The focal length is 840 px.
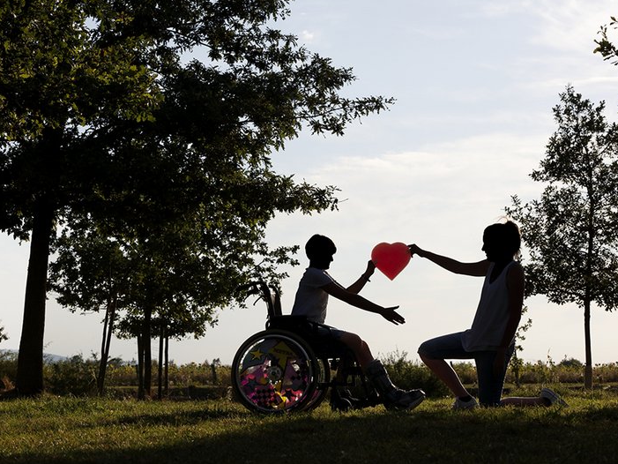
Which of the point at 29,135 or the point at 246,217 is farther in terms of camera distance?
the point at 246,217

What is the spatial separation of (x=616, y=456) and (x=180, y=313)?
22685mm

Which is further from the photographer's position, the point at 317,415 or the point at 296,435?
the point at 317,415

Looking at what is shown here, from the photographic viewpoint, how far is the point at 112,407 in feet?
48.0

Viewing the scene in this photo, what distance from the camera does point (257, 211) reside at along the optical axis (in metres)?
21.8

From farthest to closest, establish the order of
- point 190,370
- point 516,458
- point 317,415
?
1. point 190,370
2. point 317,415
3. point 516,458

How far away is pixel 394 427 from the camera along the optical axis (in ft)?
26.3

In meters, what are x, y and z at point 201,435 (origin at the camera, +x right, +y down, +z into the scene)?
(-1.09, 2.06, 8.47)

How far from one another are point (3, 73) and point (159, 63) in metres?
7.59

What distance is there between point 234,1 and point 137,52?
3.01 m

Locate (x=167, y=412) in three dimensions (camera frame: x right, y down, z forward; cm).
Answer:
(-202, 256, 1188)

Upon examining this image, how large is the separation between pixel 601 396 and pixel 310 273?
10.4 meters

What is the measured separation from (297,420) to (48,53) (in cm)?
862

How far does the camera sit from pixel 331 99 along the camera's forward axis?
21.8 meters

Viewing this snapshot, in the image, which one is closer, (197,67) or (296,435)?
(296,435)

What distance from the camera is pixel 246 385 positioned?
10.1 meters

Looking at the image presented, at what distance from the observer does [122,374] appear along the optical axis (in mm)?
39201

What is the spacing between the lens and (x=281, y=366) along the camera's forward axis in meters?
9.93

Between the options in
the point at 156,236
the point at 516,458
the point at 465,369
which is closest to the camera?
the point at 516,458

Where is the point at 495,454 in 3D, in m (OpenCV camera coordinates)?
(1.53, 1.82, 6.83)

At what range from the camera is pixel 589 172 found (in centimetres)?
2712

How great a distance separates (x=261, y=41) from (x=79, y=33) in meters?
7.78

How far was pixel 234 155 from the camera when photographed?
2145 cm
